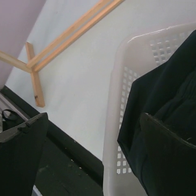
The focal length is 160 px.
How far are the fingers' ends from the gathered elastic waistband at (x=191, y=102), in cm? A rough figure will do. 10
